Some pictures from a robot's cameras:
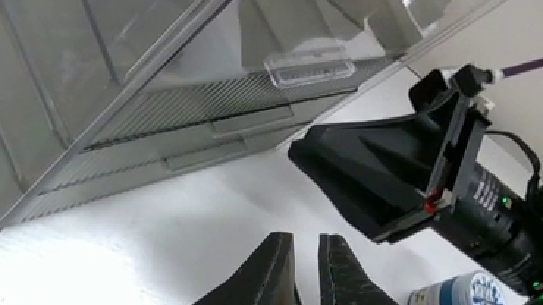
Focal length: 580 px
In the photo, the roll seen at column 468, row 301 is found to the right of the gripper.
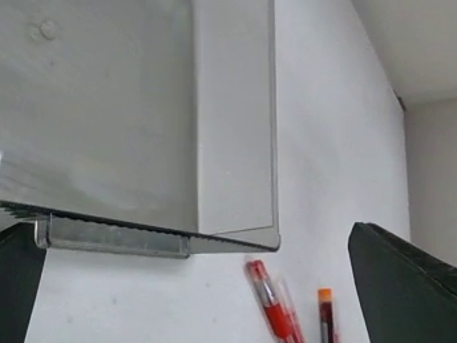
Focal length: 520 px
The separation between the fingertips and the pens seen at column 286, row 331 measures 0.235m.
